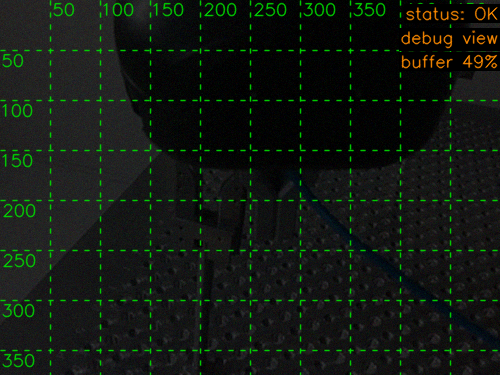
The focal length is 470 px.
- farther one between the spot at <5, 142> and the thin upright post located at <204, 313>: the spot at <5, 142>
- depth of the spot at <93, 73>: 139.2 cm
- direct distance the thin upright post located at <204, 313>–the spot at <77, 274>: 13.6 cm
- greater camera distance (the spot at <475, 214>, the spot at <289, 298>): the spot at <475, 214>
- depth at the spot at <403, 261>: 38.9 cm
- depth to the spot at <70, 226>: 140.7 cm
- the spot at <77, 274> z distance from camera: 34.7 cm
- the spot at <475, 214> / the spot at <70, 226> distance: 121.6 cm
